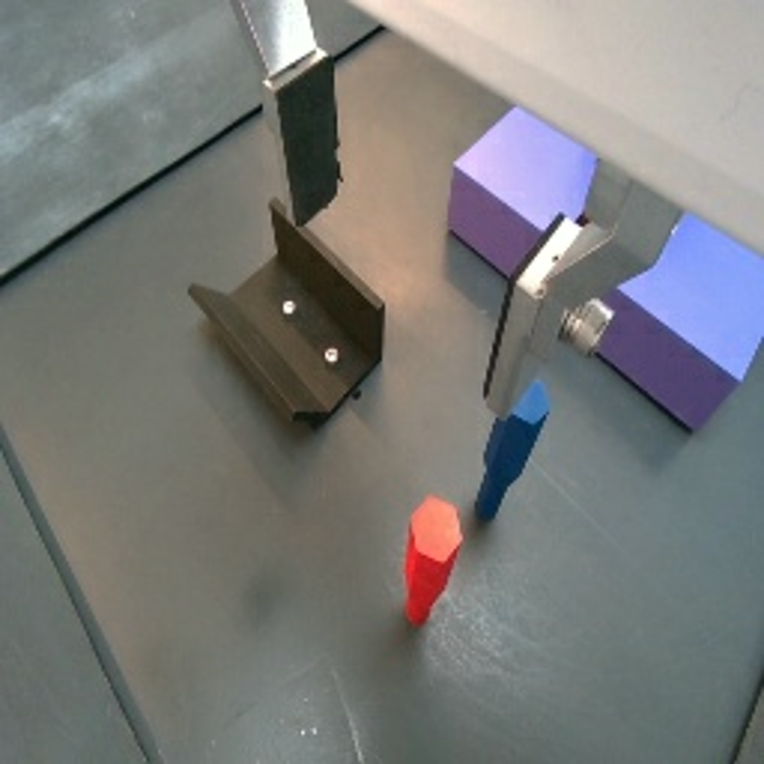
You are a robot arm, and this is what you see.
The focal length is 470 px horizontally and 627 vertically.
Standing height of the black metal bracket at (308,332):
4.6 cm
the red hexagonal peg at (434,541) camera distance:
19.6 cm
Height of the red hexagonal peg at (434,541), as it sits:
9.9 cm
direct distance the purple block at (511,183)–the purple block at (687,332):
14.9 cm
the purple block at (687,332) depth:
30.2 cm
